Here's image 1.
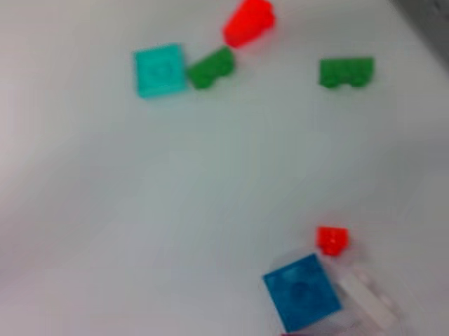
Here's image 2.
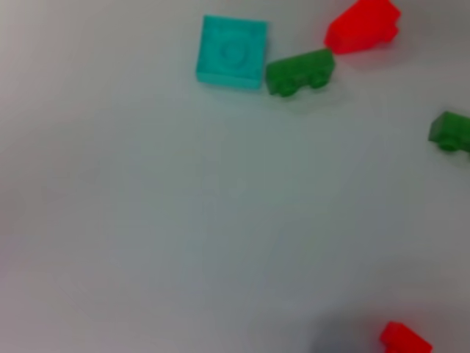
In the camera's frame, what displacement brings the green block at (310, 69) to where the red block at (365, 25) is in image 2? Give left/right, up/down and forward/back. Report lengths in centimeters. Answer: right 2.7, up 2.2, forward 0.3
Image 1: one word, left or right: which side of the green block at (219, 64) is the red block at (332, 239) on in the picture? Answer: right
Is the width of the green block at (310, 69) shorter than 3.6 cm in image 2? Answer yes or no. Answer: yes
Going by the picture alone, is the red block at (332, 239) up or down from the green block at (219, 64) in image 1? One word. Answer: down
